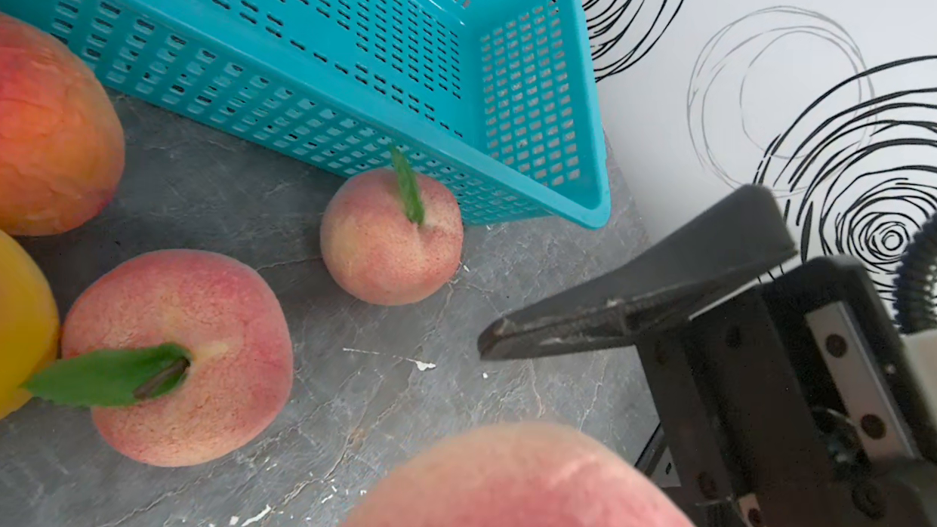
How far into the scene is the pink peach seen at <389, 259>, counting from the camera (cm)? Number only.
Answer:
26.5
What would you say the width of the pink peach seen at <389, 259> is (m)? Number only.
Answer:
0.076
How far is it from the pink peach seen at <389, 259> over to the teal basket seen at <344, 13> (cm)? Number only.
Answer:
20.7
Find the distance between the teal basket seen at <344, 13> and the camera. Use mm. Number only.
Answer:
368
